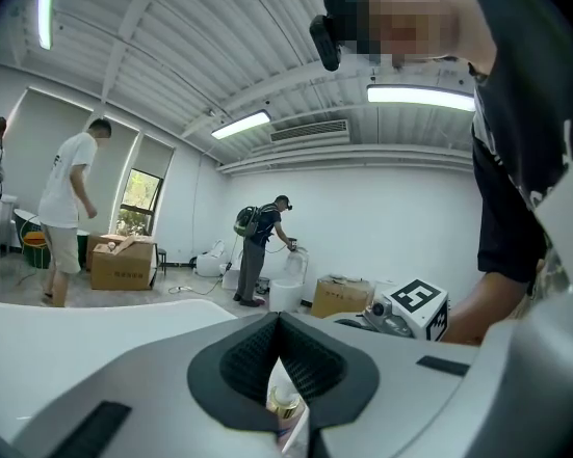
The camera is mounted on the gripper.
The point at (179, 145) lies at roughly 298.3 centimetres from the camera.
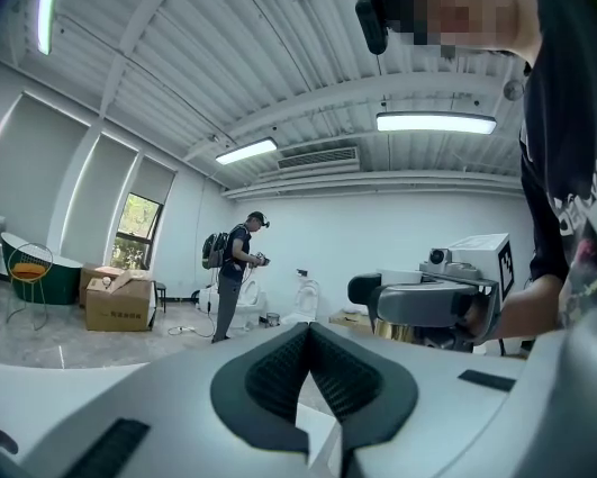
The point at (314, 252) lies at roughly 306.9 centimetres from the camera.
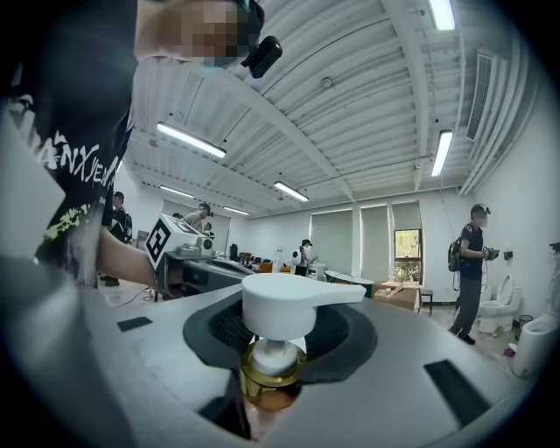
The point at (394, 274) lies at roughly 280.0 centimetres from the camera.
